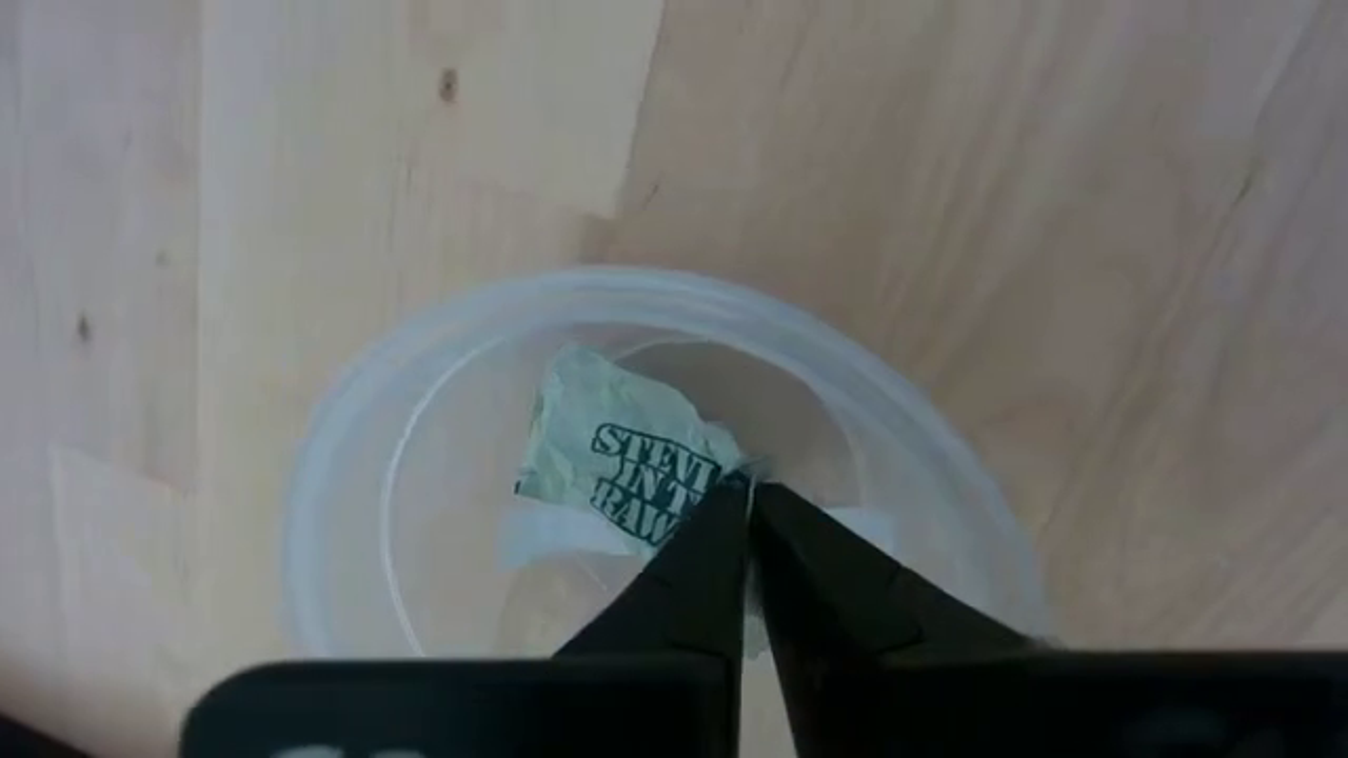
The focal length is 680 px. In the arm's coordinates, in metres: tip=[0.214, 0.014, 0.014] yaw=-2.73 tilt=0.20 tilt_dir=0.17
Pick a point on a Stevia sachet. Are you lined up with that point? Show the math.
Stevia sachet: at (611, 455)
Where the gripper would land: (757, 443)
Offset right in the image ≈ -0.028 m
Offset up in the image ≈ -0.001 m
Image right, in the arm's axes = (cos(yaw), sin(yaw)) = (cos(-2.73), sin(-2.73)) = (-0.916, -0.400)
Image up, in the arm's axes = (-sin(yaw), cos(yaw)) = (0.400, -0.916)
Move = offset right * image right + offset up * image up = -0.028 * (-0.916, -0.400) + (-0.001) * (0.400, -0.916) = (0.025, 0.012) m
Goal = tip + move = (0.214, 0.014) + (0.025, 0.012) = (0.239, 0.026) m
Distance to move = sqrt(0.025^2 + 0.012^2) = 0.028 m
Lined up (within 0.02 m)? 0.028 >= 0.02, so no
